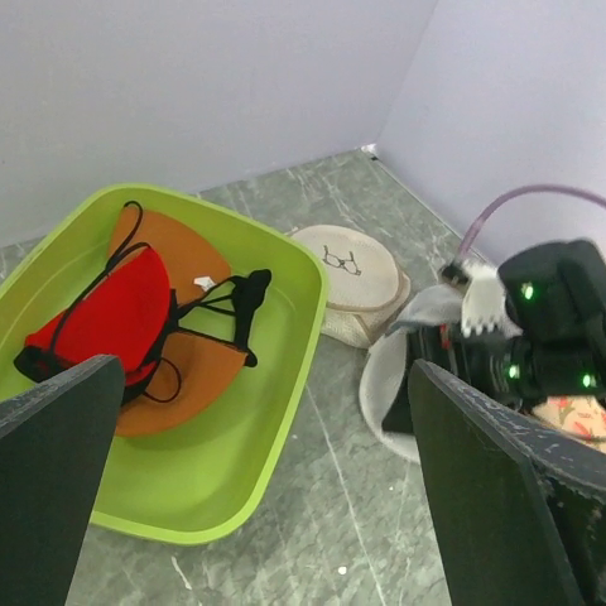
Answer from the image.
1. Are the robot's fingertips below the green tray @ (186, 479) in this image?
no
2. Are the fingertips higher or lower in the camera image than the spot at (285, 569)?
higher
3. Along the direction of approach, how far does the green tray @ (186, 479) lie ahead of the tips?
10.8 cm
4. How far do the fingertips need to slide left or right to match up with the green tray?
left 8.5 cm
